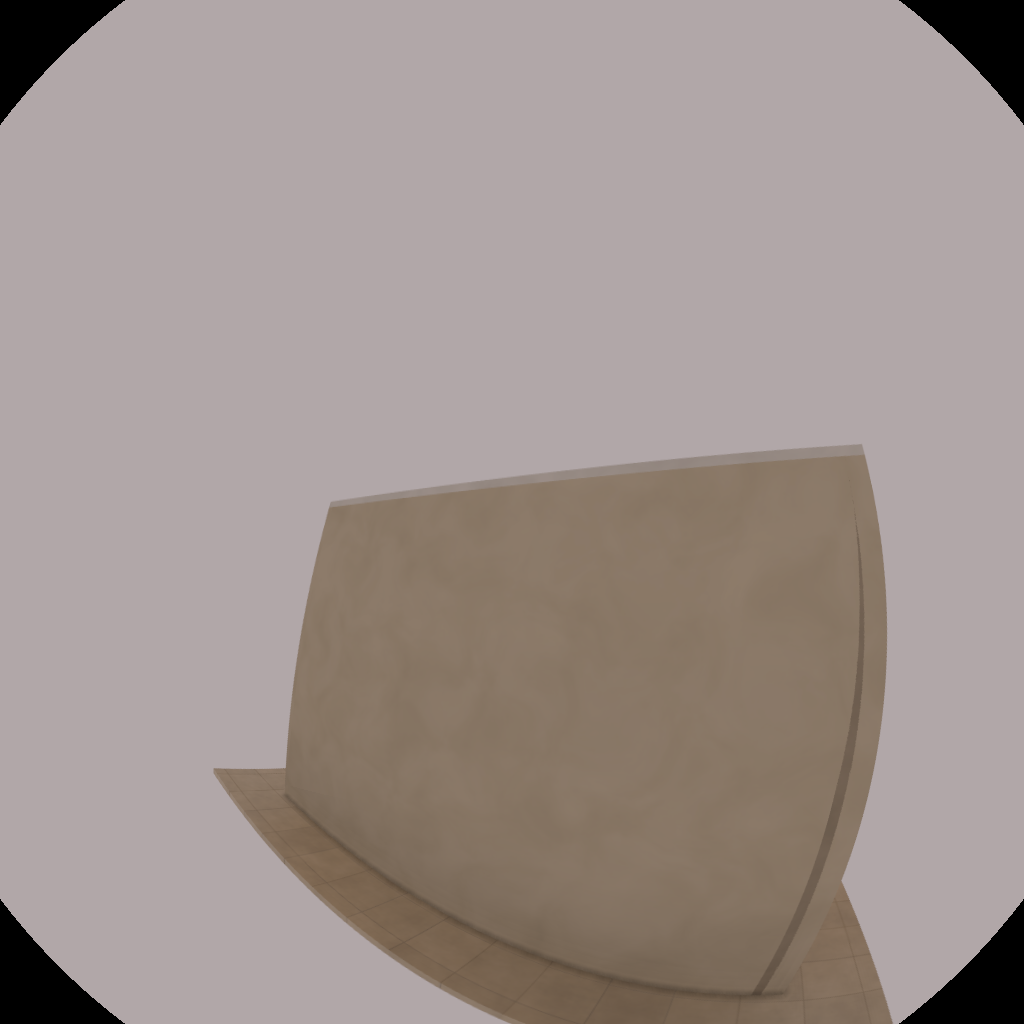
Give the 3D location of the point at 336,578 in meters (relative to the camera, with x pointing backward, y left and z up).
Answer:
(-2.494, 1.229, -0.466)

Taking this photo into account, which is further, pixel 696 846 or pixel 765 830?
pixel 696 846

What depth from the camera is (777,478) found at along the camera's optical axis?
130.1 centimetres

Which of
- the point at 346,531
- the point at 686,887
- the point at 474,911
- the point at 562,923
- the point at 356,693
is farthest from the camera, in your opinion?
the point at 346,531

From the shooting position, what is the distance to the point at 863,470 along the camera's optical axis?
1096mm

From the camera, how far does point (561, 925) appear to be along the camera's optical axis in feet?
3.244

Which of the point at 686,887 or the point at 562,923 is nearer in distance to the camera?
the point at 686,887

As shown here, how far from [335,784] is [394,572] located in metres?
1.498

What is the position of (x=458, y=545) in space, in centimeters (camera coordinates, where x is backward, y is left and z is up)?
(-202.0, 28.2, -17.6)

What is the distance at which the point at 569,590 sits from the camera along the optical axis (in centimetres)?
161.7

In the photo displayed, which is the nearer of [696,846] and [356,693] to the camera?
[696,846]

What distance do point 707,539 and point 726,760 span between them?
85.8 centimetres

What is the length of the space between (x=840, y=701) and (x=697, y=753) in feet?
1.859

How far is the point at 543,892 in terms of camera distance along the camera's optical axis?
1106 mm

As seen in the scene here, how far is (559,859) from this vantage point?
45.51 inches

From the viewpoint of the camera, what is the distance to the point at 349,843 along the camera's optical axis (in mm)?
1657

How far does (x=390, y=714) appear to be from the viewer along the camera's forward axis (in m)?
1.857

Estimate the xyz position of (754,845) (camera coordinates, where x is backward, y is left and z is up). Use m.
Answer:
(-0.831, -0.883, -1.215)

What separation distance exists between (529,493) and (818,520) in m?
1.325

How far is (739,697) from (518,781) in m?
0.975

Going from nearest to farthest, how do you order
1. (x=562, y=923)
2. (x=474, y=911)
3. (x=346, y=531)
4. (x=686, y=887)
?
1. (x=686, y=887)
2. (x=562, y=923)
3. (x=474, y=911)
4. (x=346, y=531)

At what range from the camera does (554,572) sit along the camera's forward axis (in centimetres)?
168.4

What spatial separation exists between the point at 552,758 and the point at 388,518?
171.6cm
